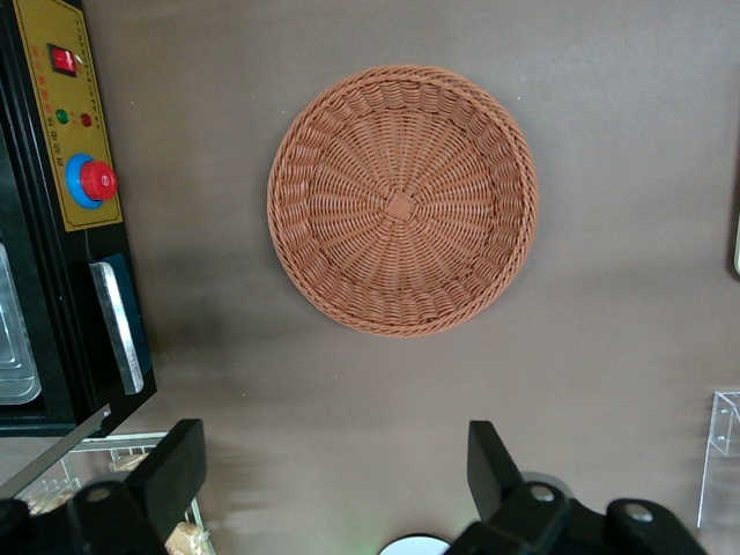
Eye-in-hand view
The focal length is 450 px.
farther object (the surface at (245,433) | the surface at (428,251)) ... The surface at (245,433)
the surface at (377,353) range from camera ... 591mm
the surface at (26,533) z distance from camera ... 98mm
